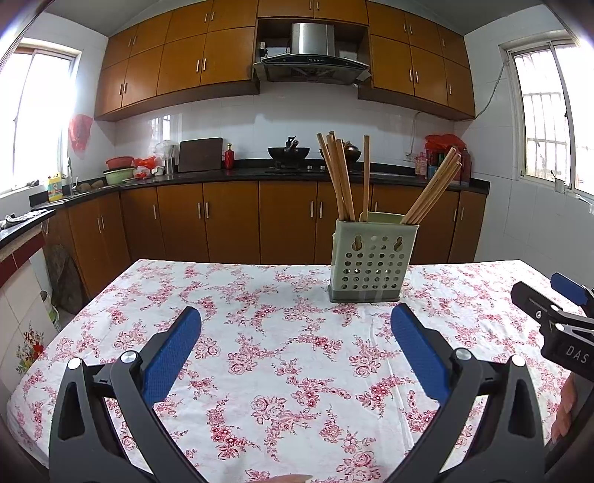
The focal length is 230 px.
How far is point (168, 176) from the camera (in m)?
1.596
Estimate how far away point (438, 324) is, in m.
0.298
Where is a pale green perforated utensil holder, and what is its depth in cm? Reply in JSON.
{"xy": [372, 252], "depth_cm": 33.5}
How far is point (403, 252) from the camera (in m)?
0.335
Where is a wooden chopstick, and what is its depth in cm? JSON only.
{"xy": [333, 173], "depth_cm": 27.3}
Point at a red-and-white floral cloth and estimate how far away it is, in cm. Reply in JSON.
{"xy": [291, 381], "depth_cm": 21.9}
